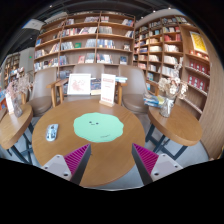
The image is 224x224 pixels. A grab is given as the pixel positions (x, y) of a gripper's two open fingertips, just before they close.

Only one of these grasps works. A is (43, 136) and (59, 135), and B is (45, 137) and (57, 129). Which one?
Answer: A

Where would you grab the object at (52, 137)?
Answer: [[45, 133], [58, 133]]

